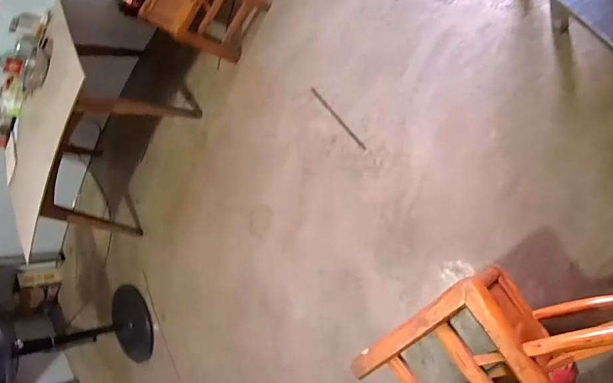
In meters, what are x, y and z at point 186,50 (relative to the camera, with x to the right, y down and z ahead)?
(-0.605, -0.677, 1.856)

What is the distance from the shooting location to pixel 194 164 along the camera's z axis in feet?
5.356

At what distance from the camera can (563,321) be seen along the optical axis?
0.849 m

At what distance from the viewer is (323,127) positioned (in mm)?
1318

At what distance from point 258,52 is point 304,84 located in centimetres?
28.5

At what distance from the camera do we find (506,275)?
0.932m

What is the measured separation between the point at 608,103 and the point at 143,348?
212.9 centimetres

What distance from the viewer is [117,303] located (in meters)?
1.966

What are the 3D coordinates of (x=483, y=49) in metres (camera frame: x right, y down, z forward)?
(0.484, -0.425, 1.058)

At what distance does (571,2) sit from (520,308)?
0.766 metres

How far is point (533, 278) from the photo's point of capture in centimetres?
94.2

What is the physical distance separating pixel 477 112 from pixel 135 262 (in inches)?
64.65

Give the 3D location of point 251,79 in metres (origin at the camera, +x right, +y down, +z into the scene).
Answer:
(-0.224, -0.426, 1.535)

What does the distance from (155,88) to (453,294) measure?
5.745 feet

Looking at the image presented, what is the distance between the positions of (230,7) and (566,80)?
1.413m

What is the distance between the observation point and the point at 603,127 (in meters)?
0.847

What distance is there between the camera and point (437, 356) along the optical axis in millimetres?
1095

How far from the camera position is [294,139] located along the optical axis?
1.363 m
